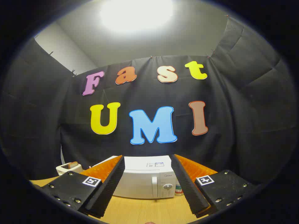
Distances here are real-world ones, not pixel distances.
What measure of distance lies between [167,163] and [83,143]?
76.7cm

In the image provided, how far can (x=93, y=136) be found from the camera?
0.77 metres

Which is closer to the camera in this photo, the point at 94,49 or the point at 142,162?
the point at 142,162

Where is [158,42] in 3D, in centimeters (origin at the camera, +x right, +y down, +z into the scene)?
(21.0, -181.1, 179.4)

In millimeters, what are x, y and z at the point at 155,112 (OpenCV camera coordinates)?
(46, 1, 777)

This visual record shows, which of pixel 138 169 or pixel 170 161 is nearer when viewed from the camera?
pixel 138 169

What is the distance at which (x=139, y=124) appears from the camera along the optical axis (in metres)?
0.76

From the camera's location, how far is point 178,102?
0.78 metres

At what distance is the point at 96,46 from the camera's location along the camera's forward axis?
1776 mm

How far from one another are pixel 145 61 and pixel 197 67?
55.3 centimetres

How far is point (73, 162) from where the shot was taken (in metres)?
0.47

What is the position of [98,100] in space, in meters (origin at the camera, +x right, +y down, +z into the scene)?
(-0.487, -0.137, 0.895)

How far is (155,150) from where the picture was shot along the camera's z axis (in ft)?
2.27

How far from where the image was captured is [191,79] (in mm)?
833

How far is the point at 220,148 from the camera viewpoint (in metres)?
0.61

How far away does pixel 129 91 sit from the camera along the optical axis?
881 mm

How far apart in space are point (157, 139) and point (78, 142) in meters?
0.74

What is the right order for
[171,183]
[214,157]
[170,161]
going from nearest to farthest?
[171,183]
[170,161]
[214,157]

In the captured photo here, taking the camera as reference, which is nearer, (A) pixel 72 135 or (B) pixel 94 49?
(A) pixel 72 135

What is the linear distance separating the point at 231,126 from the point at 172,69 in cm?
79.1

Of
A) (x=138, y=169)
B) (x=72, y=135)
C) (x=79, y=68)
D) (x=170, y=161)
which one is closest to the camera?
(x=138, y=169)

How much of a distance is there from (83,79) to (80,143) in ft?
2.87

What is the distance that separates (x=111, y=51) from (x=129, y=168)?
2795 millimetres
